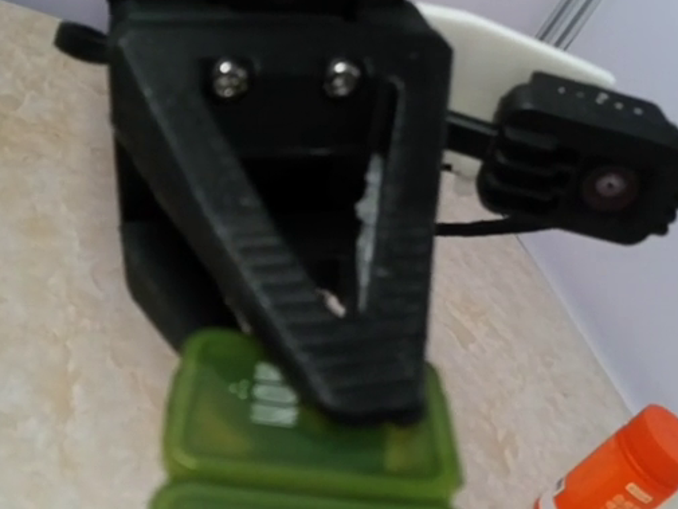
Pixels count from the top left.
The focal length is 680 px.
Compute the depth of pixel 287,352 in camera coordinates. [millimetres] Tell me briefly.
Pixel 287,352 lies at roughly 94 millimetres from the camera.

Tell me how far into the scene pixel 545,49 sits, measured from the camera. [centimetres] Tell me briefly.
In this image, the depth of pixel 545,49 is roughly 17.1 centimetres.

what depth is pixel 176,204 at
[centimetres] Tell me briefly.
Seen from the camera, pixel 176,204 lies at a depth of 11.0 centimetres.

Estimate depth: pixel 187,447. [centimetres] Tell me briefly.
The distance from the camera to pixel 187,447 is 8.4 centimetres.

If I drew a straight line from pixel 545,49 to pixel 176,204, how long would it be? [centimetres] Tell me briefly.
The straight-line distance between pixel 545,49 and pixel 176,204 is 11.1 centimetres.

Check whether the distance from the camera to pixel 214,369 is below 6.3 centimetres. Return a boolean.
false

